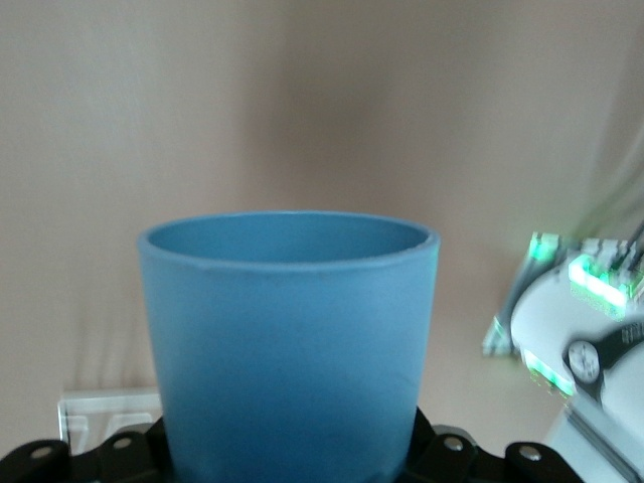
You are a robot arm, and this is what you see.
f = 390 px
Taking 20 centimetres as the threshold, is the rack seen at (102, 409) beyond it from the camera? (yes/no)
Yes.
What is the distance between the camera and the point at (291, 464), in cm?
9.0 centimetres.
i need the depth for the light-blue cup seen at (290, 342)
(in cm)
8.2 centimetres.
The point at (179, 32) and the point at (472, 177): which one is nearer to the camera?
The point at (179, 32).
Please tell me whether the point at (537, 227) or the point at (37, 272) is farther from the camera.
The point at (537, 227).
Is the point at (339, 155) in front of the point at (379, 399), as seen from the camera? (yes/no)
No.
